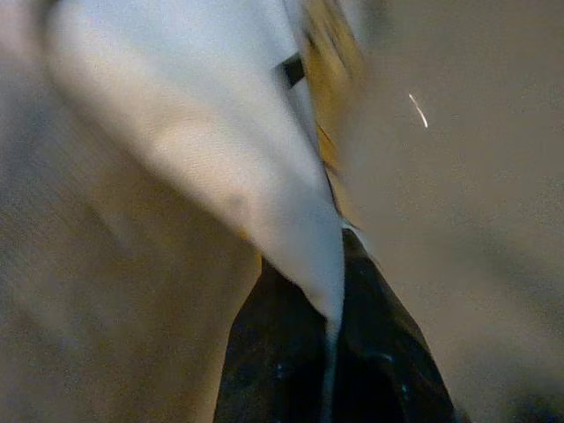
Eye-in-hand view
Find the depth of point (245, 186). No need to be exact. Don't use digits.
sixty-four millimetres
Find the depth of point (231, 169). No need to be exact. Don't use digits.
sixty-five millimetres
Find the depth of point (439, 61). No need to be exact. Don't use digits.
eight hundred twenty-six millimetres
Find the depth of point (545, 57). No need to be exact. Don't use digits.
eight hundred forty millimetres
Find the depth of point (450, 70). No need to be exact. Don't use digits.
eight hundred thirty-two millimetres
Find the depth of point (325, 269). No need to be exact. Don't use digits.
sixty-three millimetres
